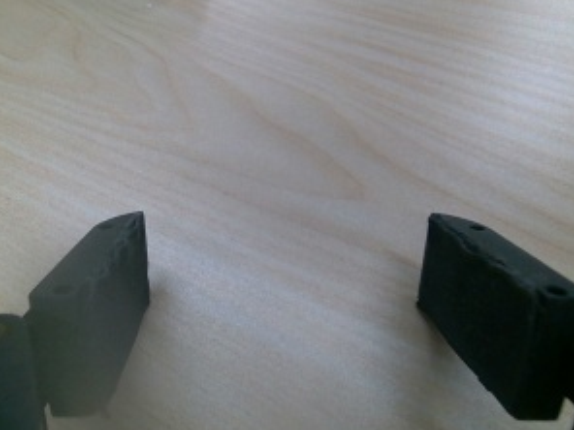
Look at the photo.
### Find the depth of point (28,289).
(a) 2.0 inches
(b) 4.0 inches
b

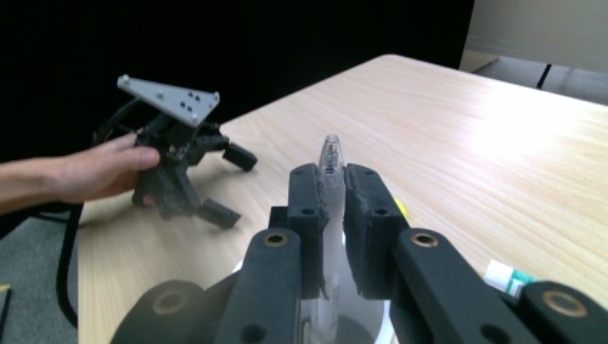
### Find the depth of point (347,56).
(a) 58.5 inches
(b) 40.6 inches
b

